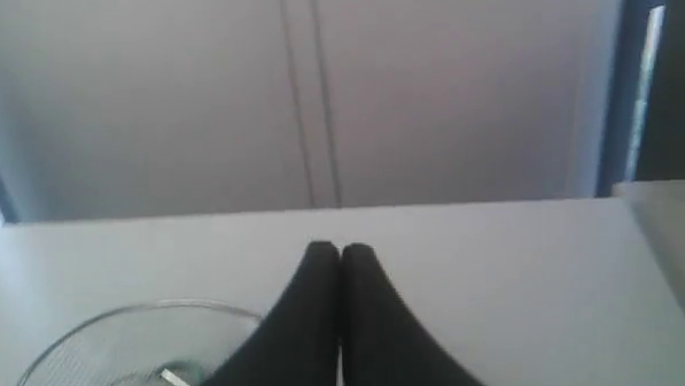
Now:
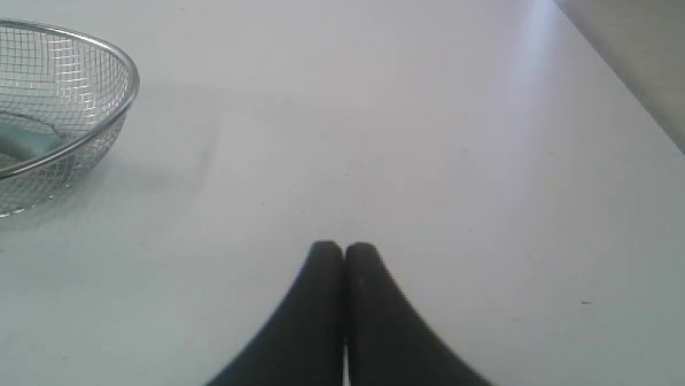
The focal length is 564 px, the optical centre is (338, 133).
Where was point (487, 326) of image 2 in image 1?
out of view
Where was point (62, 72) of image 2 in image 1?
hidden
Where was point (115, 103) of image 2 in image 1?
hidden
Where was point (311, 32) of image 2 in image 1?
[433, 261]
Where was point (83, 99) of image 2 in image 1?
hidden
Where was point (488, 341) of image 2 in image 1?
out of view
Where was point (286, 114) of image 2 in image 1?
hidden
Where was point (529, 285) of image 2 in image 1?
out of view
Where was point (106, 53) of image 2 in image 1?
hidden
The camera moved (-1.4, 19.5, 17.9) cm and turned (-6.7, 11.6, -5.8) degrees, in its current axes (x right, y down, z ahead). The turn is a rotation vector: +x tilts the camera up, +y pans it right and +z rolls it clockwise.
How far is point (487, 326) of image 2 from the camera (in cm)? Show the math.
Match in image 1: out of view, so can't triangulate
Estimated depth ≈ 30.2 cm
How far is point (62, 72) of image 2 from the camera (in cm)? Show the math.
Match in image 1: hidden, so can't triangulate
Estimated depth ≈ 46.3 cm
